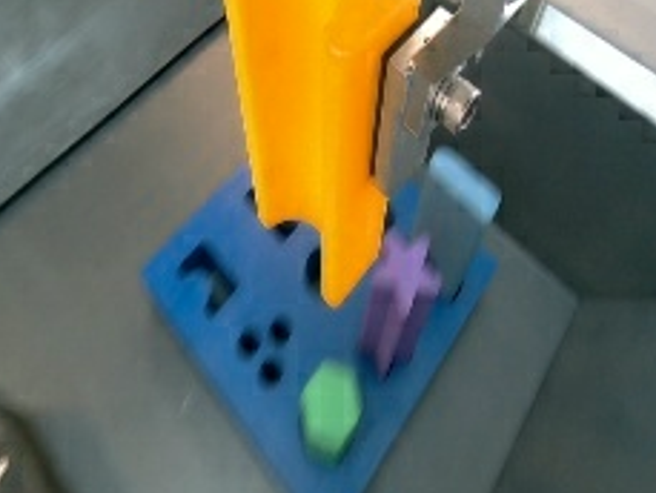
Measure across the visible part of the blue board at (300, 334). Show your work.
Real span ≈ 23.9 cm
Endpoints: (161, 250), (413, 402)
Span in the image = √((413 - 161)² + (402 - 250)²) = 294 px
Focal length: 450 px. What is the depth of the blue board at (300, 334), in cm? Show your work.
Depth = focal length · real span / span in the image = 450 · 23.9 / 294 = 36.6 cm
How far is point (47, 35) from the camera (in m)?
0.497
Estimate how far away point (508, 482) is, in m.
0.360
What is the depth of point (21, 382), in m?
0.403
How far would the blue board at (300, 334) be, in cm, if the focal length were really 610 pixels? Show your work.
Depth = focal length · real span / span in the image = 610 · 23.9 / 294 = 49.6 cm
